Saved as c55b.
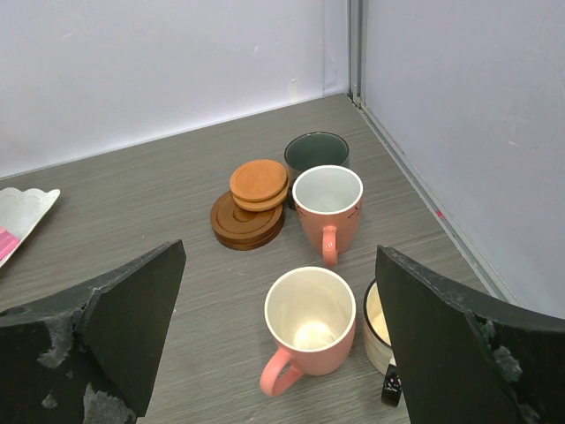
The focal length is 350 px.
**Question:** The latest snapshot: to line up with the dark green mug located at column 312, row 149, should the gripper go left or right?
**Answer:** right

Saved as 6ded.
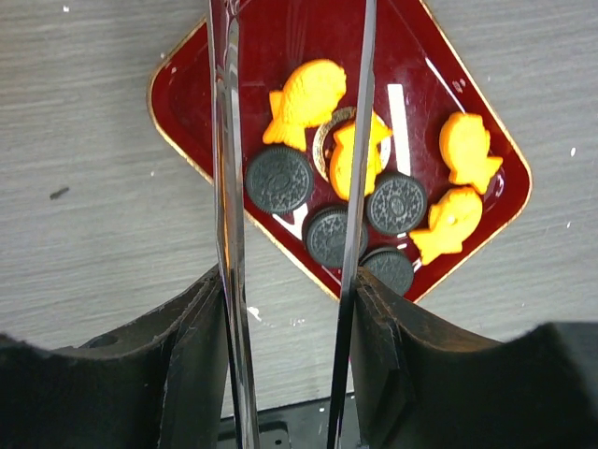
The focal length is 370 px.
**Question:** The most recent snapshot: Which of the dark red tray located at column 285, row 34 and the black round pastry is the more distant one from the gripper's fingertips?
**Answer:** the dark red tray

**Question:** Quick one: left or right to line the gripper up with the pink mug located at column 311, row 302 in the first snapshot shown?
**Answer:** right

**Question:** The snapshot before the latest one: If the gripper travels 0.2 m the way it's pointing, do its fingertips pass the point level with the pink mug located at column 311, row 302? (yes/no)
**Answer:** yes

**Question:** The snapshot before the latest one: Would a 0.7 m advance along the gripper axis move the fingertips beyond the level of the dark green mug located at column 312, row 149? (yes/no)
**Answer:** yes

